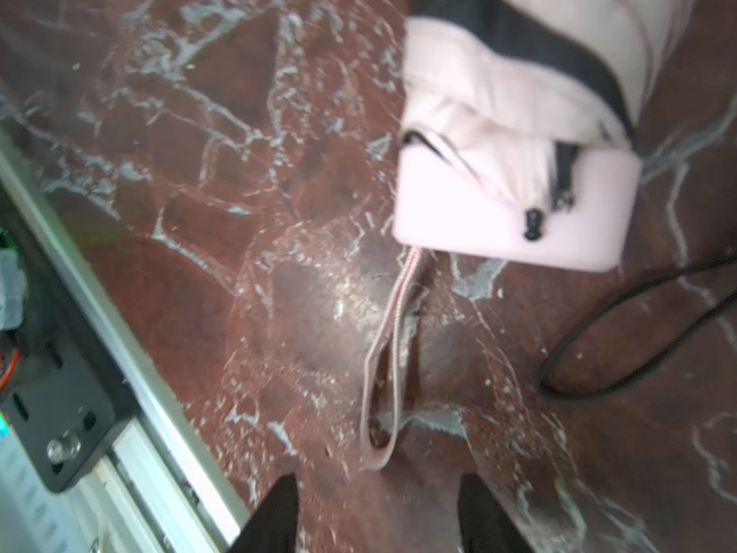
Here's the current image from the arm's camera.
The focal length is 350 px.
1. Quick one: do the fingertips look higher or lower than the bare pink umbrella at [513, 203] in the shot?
The fingertips are lower in the shot.
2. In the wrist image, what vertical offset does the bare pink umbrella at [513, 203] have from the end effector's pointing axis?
Go 71 millimeters up.
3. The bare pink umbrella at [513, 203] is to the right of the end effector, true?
Yes
